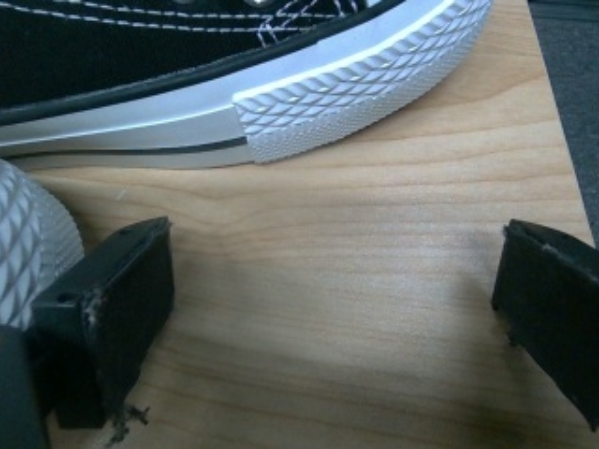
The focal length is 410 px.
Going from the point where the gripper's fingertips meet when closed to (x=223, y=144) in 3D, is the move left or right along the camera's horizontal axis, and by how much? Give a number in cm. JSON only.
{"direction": "left", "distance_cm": 2.7}

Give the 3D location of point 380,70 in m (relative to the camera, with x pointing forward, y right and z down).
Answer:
(0.100, 0.020, -0.038)

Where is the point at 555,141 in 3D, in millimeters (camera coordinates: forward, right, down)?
(124, 78, -25)

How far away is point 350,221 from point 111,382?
70 mm

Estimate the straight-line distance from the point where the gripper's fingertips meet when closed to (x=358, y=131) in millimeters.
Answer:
39

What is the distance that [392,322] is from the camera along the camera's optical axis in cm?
9.8

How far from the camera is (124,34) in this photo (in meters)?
0.089

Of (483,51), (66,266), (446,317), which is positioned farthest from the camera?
(483,51)

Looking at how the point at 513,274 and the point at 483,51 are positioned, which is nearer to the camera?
the point at 513,274

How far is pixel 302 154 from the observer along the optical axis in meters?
0.121

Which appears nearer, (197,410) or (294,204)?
(197,410)

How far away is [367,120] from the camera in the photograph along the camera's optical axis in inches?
4.54

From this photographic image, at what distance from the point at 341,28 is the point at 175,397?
0.092 metres

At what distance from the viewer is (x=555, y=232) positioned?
0.080 meters

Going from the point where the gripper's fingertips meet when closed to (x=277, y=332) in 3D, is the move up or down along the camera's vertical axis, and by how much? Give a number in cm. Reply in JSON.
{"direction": "down", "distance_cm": 1.9}

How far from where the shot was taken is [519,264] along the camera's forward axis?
8.1 cm

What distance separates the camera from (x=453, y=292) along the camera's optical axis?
0.102m

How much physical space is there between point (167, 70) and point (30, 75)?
2.9 cm

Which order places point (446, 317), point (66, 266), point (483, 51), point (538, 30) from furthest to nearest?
point (538, 30), point (483, 51), point (446, 317), point (66, 266)

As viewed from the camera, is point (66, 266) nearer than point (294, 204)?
Yes

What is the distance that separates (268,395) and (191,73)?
0.074 meters

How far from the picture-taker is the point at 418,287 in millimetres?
102

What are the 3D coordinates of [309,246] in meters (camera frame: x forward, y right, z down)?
(0.107, 0.003, 0.006)

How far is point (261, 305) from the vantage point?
0.100m

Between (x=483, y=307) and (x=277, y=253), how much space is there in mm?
53

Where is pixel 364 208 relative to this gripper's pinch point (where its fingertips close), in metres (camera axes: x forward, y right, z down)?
(0.000, 0.011, -0.011)

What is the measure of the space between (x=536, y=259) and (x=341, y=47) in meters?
0.062
